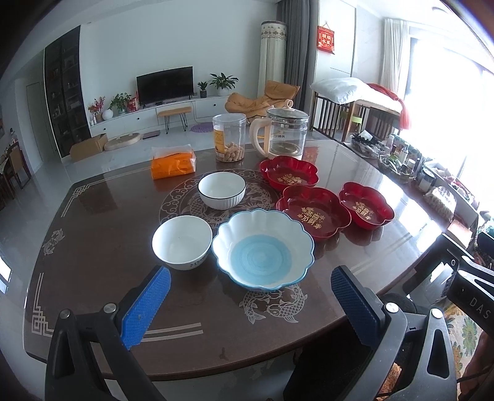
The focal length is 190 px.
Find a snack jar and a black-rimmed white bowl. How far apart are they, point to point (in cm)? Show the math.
Snack jar: pixel (230, 137), depth ≈ 59.6 cm
Black-rimmed white bowl: pixel (221, 190), depth ≈ 47.8 cm
Gap across the image ≈ 19.2 cm
Depth gap = 59.6 − 47.8 = 11.8 cm
Total distance = √(gap across the image² + depth gap²) = √(19.2² + 11.8²) = 22.5 cm
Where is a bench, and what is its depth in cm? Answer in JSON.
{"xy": [175, 111], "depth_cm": 225.9}
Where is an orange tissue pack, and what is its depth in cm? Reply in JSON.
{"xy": [173, 163], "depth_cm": 55.8}
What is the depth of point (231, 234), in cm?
37.0
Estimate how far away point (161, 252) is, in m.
0.316
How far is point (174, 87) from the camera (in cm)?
224.2
